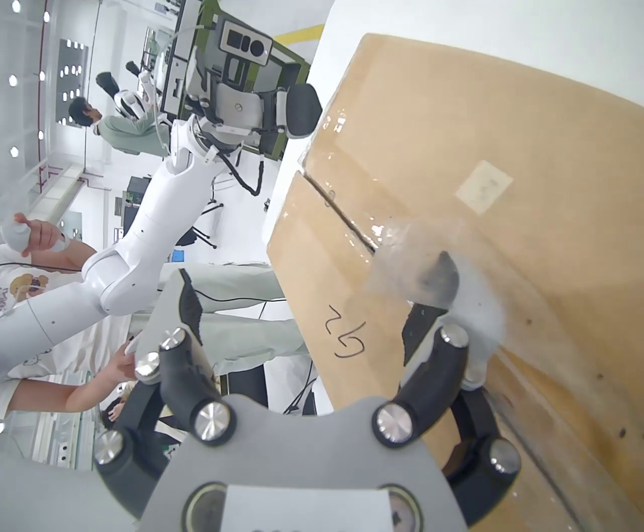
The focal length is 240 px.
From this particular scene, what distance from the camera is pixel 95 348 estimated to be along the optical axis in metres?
0.551

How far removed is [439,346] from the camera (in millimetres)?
69

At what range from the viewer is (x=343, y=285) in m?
0.187

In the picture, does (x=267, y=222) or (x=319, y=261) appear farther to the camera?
(x=267, y=222)

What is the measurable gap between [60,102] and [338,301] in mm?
7454

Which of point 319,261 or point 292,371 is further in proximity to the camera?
point 292,371

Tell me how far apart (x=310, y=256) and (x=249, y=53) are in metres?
0.272

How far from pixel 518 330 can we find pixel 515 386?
25 mm

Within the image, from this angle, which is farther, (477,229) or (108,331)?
(108,331)

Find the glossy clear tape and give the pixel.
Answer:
(352, 228)

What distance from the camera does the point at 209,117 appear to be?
0.246m

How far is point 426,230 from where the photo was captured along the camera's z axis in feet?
0.417

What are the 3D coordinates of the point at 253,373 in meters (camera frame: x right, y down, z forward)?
(-0.226, 0.435, 0.900)

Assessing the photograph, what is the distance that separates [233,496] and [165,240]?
0.434 m

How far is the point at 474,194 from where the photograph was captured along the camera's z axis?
11.2 cm

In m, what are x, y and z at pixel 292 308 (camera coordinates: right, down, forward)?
(-0.023, 0.052, 0.253)

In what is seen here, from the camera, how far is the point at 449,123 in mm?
123

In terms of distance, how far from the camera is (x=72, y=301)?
0.378 m
